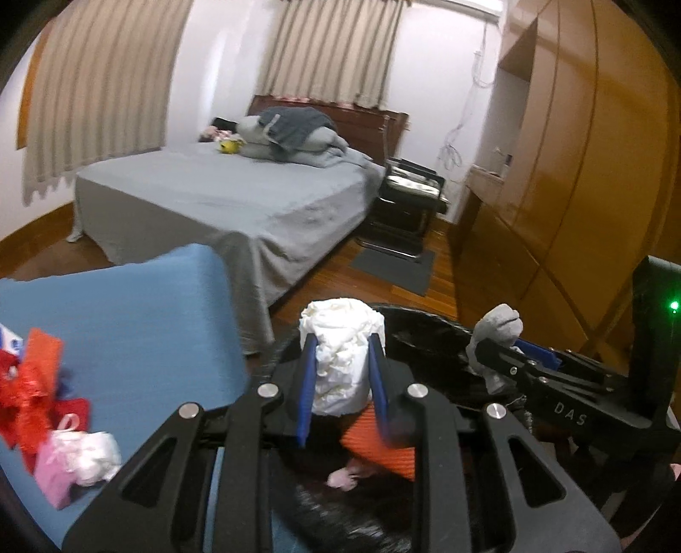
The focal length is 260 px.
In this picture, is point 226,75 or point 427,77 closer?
point 427,77

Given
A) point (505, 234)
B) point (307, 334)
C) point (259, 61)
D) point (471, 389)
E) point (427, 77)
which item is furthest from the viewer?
point (259, 61)

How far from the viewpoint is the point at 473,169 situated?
195.8 cm

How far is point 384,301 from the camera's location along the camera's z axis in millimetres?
1299

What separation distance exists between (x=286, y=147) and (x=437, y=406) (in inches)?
65.93

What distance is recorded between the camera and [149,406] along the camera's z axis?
173mm

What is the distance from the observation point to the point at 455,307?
4.636 ft

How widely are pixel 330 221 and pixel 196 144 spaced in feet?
5.968

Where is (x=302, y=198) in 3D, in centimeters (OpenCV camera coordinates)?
(-15.3, -30.4, 95.6)

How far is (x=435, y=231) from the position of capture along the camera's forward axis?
245.1cm

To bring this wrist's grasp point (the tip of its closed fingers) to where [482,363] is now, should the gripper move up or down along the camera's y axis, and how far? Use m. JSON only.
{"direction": "down", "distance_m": 0.022}

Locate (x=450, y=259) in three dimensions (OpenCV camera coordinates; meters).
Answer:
(0.865, -0.154, 1.990)

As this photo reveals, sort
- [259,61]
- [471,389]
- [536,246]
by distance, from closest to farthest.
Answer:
[471,389] → [536,246] → [259,61]

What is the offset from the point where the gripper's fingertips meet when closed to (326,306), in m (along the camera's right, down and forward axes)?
(-0.008, -0.020, 0.005)

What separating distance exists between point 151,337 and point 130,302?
0.267ft

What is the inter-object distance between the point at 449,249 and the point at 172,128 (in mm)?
3066

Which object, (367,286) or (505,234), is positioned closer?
(505,234)

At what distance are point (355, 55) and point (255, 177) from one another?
191.6cm

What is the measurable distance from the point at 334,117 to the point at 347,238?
1366mm

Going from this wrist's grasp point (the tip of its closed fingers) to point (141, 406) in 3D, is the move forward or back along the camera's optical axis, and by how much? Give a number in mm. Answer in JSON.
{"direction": "forward", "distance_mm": 38}

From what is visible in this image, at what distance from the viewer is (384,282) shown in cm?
144.7

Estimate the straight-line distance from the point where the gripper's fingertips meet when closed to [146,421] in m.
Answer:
0.203

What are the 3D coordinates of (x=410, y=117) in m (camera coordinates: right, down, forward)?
(0.631, -1.513, 2.054)

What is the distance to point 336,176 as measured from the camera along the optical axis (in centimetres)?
140.6

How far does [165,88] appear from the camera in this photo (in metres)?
1.560

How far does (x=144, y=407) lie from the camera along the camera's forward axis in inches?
6.67

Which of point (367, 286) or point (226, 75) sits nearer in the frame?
point (367, 286)
